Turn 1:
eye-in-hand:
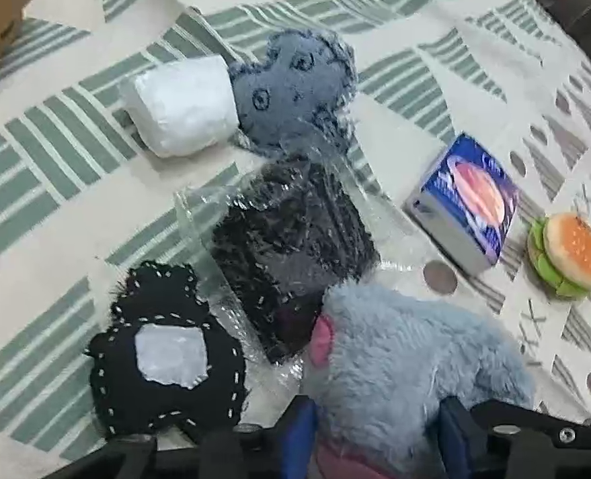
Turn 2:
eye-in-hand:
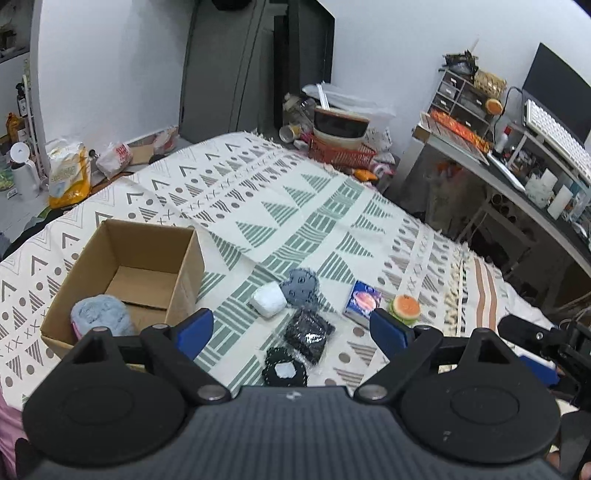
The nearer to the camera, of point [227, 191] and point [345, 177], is point [227, 191].
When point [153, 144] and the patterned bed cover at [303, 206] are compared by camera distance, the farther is point [153, 144].
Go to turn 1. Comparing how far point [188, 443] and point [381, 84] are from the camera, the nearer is point [188, 443].
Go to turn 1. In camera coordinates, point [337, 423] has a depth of 136mm.
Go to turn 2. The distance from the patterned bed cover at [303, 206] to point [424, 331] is 498mm.
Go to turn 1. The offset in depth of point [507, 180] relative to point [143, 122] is 66mm.
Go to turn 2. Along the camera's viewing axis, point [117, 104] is 1078mm out.
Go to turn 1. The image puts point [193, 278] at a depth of 182mm.
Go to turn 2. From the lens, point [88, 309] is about 248mm away.
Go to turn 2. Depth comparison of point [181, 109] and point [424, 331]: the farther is point [181, 109].
